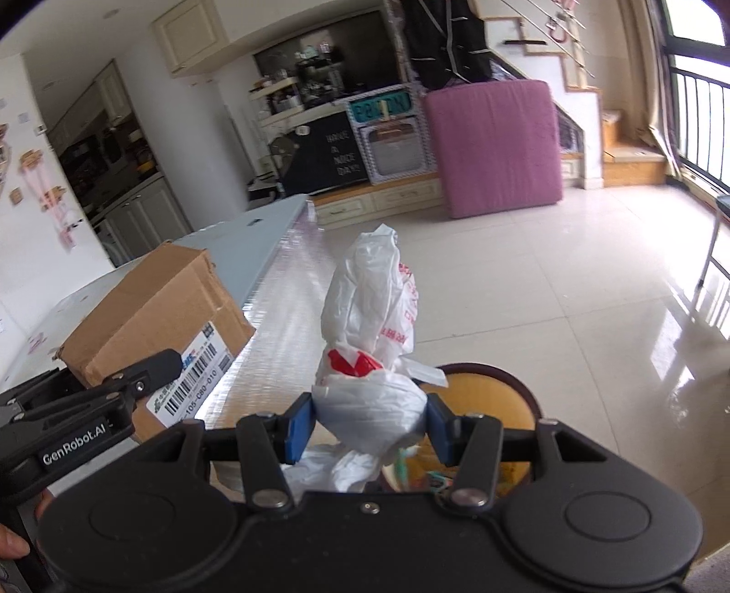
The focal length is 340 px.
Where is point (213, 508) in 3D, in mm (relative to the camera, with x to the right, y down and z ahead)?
(-30, 36, 51)

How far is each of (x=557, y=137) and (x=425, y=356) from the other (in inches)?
57.87

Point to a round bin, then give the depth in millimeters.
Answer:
[493,402], 521 millimeters

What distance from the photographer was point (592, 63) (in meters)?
1.582

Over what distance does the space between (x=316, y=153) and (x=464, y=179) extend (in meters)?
0.974

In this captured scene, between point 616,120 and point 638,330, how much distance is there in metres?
1.872

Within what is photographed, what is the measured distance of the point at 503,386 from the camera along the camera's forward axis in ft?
1.618

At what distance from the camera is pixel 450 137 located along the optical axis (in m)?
1.627

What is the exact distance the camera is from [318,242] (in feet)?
2.106

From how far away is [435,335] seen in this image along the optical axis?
131.8 centimetres

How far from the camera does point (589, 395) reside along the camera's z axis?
0.917 m

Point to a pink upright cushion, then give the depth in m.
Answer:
(493, 146), 1.621 m

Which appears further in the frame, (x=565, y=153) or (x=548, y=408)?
(x=565, y=153)

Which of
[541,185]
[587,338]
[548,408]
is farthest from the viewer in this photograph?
[541,185]

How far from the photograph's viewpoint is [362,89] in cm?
178.0

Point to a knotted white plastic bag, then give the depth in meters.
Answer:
(370, 329), 0.138 meters

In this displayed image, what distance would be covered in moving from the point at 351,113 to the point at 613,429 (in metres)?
2.027

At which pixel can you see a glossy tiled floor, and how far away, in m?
(548,283), 1.344 m

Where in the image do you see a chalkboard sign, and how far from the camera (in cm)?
[338, 155], 202.8 cm

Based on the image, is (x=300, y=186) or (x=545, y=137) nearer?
(x=545, y=137)

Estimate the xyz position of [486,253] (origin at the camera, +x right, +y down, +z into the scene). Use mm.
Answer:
(572, -315, 1629)

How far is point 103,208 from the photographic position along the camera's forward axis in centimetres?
230.7
